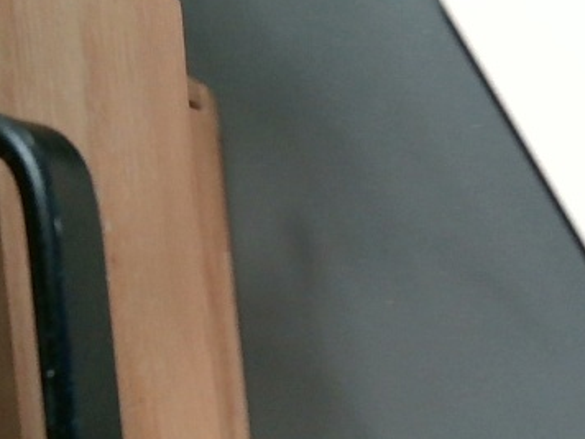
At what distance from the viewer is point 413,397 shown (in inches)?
14.12

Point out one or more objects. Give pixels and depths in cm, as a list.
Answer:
- handle bar [53, 337]: 10.9 cm

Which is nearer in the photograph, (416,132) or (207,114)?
(416,132)

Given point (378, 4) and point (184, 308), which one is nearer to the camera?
point (184, 308)

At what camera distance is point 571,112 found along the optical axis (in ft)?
1.085

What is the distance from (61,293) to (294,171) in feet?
0.932

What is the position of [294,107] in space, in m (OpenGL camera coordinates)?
(0.002, 0.066, -0.389)

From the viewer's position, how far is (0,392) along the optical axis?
142mm

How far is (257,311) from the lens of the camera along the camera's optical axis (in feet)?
1.298

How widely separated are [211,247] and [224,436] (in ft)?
0.359

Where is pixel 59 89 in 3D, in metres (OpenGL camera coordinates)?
(-0.064, 0.036, -0.188)

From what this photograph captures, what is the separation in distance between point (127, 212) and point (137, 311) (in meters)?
0.031

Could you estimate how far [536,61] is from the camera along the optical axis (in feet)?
1.108

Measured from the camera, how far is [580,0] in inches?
13.00

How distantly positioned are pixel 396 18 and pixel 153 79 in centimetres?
18.2

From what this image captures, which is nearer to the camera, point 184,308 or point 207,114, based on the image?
point 184,308

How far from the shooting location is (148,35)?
0.783 feet

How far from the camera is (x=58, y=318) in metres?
0.109
